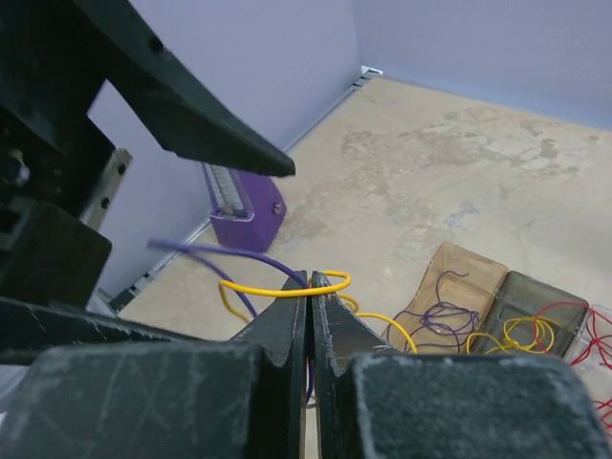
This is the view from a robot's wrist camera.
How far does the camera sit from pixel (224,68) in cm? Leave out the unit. 63.0
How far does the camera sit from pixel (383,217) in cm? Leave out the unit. 59.2
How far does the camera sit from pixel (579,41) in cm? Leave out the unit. 56.9
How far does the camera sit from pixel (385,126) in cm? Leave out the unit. 72.4
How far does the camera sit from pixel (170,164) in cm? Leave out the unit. 63.0
